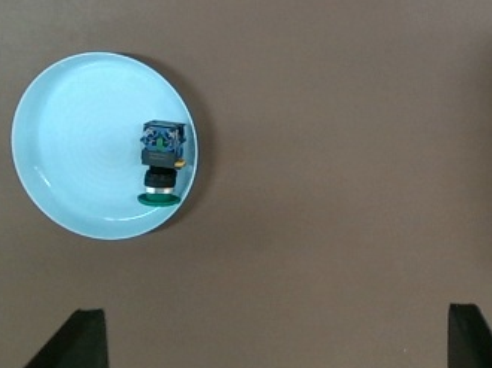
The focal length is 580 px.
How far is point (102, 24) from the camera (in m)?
0.56
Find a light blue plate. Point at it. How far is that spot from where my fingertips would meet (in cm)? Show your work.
Where the fingertips would meet: at (281, 317), depth ~ 16.4 cm
Light blue plate: at (82, 113), depth ~ 56.7 cm
Ahead = object depth - fingertip depth = 56.7 - 16.4 = 40.3 cm
Right of the fingertips ~ -22.1 cm
Down from the fingertips ~ -4.7 cm
Straight-line distance = sqrt(ahead**2 + right**2 + down**2) = sqrt(40.3**2 + (-22.1)**2 + (-4.7)**2) = 46.2 cm
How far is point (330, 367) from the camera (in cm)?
58.8
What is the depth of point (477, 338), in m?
0.13
